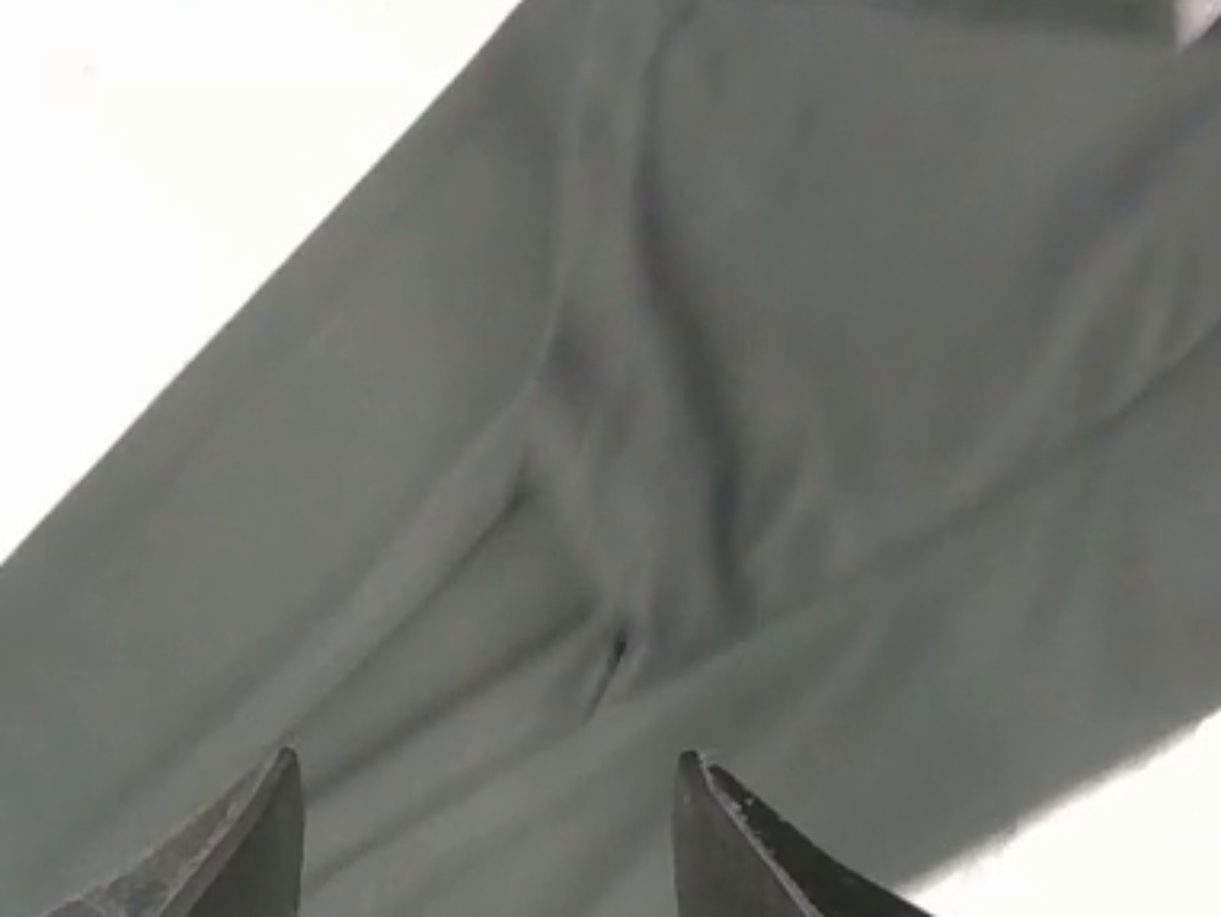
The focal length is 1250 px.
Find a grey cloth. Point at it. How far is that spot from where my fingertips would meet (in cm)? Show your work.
Where the fingertips would meet: pixel (482, 794), depth ~ 14.9 cm
Grey cloth: pixel (883, 378), depth ~ 27.4 cm
Forward = object depth - fingertip depth = 27.4 - 14.9 = 12.5 cm
Right of the fingertips ~ 8.6 cm
Down from the fingertips ~ -7.4 cm
Total distance = sqrt(forward**2 + right**2 + down**2) = sqrt(12.5**2 + 8.6**2 + (-7.4)**2) = 16.9 cm
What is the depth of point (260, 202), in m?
0.333
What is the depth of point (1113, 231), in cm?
25.3
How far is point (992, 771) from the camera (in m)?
0.271
